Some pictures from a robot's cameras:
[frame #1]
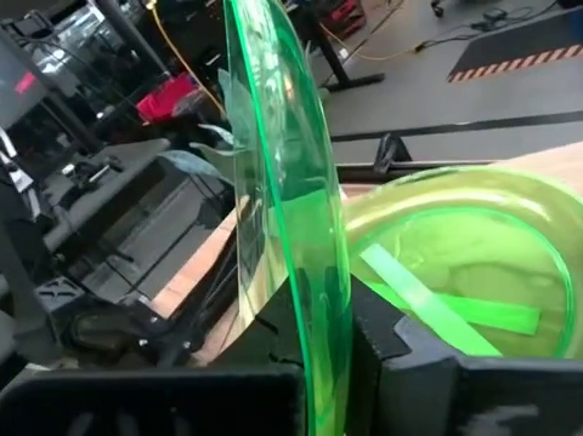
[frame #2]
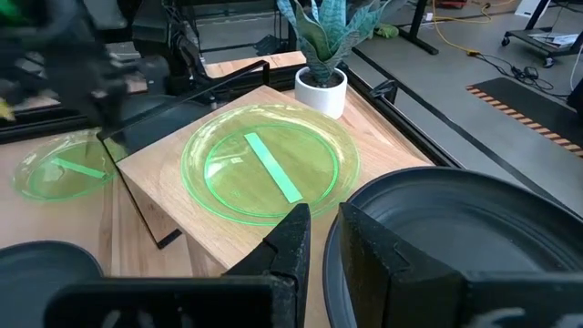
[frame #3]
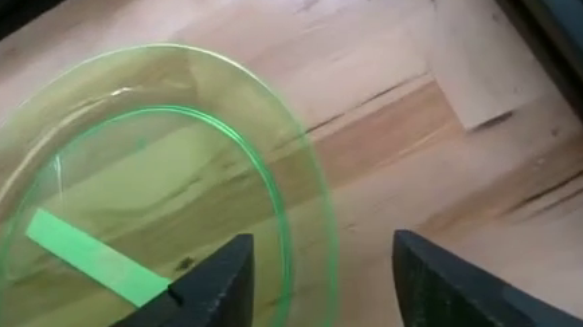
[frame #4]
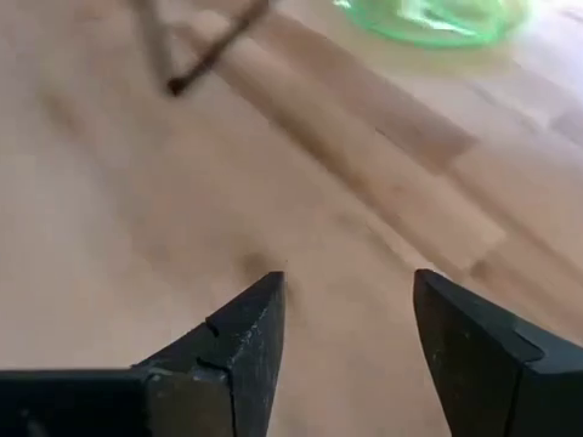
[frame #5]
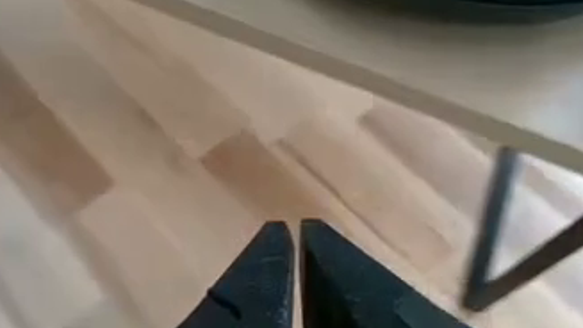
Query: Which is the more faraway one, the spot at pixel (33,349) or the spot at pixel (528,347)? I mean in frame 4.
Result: the spot at pixel (33,349)
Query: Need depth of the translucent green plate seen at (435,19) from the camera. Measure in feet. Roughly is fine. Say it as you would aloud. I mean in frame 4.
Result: one foot
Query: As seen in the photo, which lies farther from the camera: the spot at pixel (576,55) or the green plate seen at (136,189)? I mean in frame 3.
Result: the green plate seen at (136,189)
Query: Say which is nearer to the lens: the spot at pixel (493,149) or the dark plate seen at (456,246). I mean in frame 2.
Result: the dark plate seen at (456,246)
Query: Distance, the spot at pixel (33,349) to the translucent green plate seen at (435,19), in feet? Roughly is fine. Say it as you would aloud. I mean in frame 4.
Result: one foot
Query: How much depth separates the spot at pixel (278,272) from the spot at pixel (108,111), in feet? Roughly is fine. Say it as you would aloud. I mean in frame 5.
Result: one foot
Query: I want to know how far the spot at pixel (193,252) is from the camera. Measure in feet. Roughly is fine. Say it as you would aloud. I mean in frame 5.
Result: one foot
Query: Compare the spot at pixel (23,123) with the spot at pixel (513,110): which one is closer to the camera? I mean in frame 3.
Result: the spot at pixel (513,110)
